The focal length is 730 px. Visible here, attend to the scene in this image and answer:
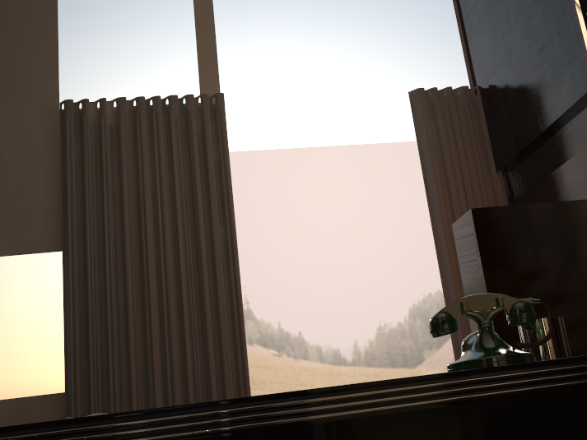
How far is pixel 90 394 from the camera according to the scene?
5.39m

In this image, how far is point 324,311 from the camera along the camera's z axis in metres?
6.50

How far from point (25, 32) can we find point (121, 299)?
2472 mm

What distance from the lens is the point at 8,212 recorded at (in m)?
5.79

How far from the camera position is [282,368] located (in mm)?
6323

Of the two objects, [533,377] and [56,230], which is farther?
[56,230]

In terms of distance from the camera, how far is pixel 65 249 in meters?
5.69

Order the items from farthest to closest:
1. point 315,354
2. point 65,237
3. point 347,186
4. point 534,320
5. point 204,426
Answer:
point 347,186 → point 315,354 → point 65,237 → point 534,320 → point 204,426

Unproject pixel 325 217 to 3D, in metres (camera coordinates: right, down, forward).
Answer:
(0.30, -0.02, 6.75)

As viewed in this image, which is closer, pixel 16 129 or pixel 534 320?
pixel 534 320

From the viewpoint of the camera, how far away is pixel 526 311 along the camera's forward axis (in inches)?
49.4

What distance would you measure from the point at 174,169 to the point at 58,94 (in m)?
1.19

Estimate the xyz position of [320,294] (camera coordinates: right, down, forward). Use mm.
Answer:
(244, 660, 6540)

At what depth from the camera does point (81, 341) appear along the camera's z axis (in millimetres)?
5537

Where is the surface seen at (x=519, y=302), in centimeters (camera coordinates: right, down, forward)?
(40, 14, 127)

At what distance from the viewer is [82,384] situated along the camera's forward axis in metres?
5.45

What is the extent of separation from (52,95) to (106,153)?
0.73m

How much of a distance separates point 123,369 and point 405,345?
2.46 metres

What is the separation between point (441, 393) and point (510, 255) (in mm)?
2667

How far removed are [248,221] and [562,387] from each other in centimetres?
557

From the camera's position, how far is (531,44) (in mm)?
5456

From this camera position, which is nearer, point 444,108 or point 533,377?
point 533,377

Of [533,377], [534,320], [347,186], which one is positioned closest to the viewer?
[533,377]
